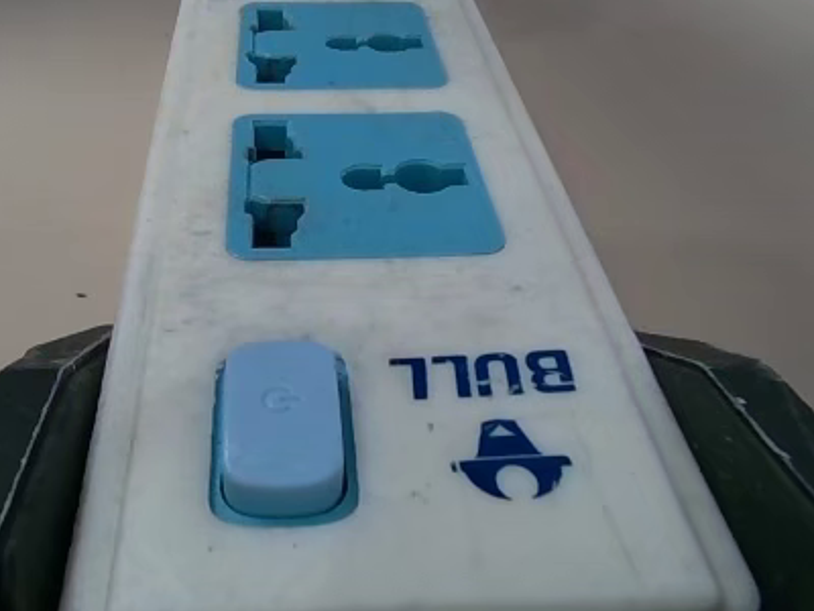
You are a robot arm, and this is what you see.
From the camera's own point of view, is the blue switch toward its right or left?
Left

Would the blue switch appear on the right or left if this photo were shown unmirrored?
Left

